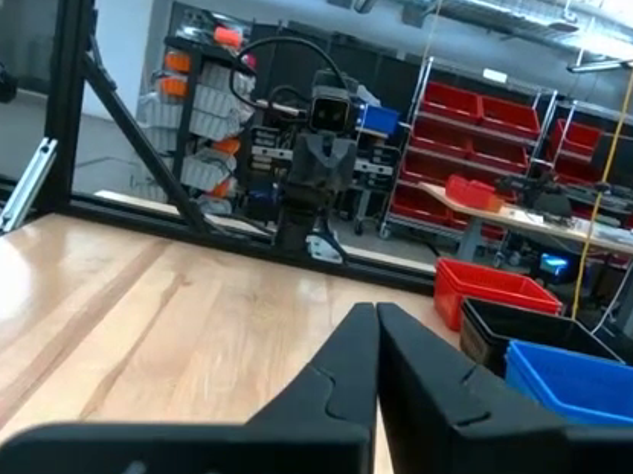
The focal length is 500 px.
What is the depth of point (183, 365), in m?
0.44
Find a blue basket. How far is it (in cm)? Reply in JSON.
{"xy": [600, 392], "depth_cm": 49.5}
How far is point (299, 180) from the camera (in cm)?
57.0
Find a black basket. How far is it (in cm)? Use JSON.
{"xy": [552, 326], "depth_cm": 61.6}
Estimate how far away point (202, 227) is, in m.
0.74
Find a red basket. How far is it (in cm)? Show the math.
Pixel: (450, 102)
Edges: (425, 95), (481, 111)
Size in pixels = √((481 - 425)² + (111 - 95)²) = 58 px
True size ≈ 49.7 cm
Depth = focal length × true size / size in pixels = 500 × 49.7 / 58 = 428.4 cm
